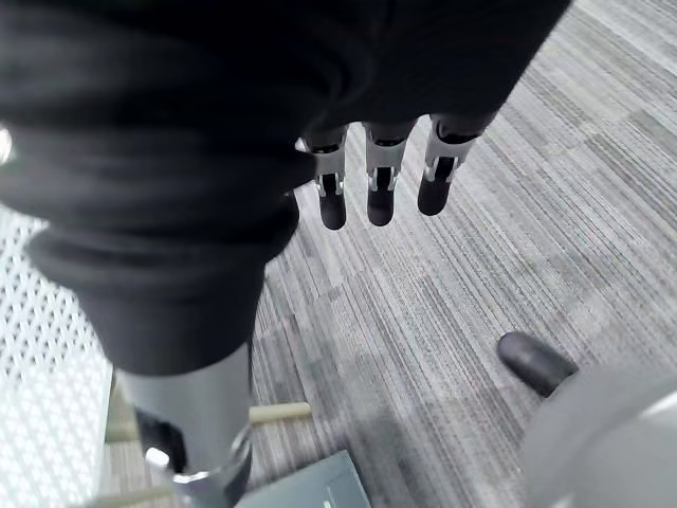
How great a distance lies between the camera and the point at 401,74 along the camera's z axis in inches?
2.85

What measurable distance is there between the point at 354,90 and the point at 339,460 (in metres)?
0.60

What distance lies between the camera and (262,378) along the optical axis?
715 mm

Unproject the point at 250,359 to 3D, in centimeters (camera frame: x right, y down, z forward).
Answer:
(-1.8, 2.2, 8.1)

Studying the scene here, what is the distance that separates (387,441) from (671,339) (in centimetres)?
43.4

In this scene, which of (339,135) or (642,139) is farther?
(642,139)

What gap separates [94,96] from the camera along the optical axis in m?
0.04

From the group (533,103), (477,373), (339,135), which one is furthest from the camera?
(533,103)

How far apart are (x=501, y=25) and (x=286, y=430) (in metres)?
0.70

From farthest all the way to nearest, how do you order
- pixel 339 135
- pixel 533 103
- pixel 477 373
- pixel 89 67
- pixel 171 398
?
pixel 533 103 > pixel 477 373 > pixel 339 135 > pixel 171 398 > pixel 89 67

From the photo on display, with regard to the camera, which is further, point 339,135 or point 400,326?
point 400,326

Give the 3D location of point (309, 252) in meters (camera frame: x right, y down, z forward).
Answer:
(-0.030, -0.041, 0.763)

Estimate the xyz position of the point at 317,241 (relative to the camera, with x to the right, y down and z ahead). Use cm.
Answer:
(-1.1, -6.5, 76.2)

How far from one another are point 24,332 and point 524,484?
25.07 inches

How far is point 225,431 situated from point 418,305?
0.58 metres

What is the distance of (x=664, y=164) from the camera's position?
0.52 meters

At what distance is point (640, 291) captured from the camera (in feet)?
1.59

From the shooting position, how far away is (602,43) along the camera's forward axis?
625 mm

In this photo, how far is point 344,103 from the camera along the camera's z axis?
2.93 inches

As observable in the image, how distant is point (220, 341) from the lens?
0.07 m

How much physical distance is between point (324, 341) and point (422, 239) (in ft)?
0.93

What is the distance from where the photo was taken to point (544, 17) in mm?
63

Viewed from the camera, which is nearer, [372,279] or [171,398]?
[171,398]
